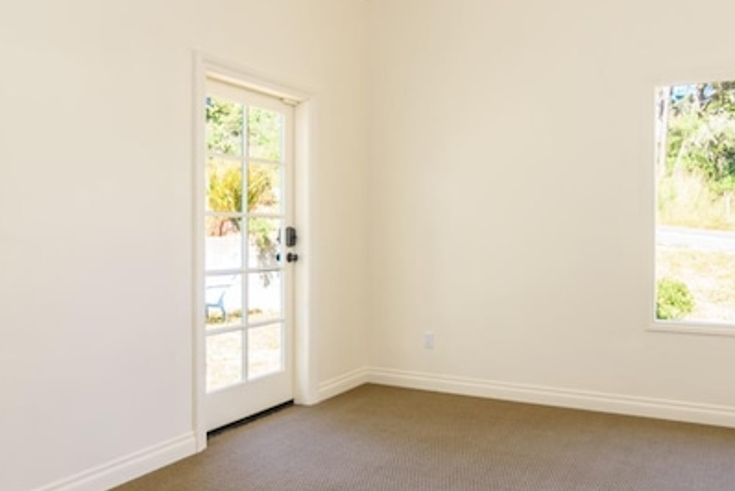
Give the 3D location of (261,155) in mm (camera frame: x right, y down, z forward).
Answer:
(-679, -596, 4031)

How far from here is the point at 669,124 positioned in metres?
3.64

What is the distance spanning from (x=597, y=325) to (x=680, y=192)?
1.03m

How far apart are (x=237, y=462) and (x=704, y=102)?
3.51 metres

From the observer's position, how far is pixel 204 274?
3489 millimetres

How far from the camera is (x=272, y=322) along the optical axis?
4110 mm

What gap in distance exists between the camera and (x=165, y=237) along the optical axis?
327 cm

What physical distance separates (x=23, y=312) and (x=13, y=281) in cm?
14

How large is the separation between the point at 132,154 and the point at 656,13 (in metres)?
3.24

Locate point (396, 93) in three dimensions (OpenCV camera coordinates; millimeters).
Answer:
(242, -1211, 4687)

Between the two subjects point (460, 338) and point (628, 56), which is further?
point (460, 338)

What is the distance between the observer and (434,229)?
453cm

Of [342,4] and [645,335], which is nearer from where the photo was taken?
[645,335]

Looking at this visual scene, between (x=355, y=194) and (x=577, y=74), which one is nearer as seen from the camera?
(x=577, y=74)

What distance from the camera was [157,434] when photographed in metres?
3.25

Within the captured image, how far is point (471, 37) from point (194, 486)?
3384 mm

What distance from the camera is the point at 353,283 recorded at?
468 cm

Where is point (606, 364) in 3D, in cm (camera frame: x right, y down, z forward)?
(161, 80, 384)

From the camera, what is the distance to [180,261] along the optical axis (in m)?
3.35

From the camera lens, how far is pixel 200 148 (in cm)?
343

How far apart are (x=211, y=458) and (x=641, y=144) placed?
3.17 meters
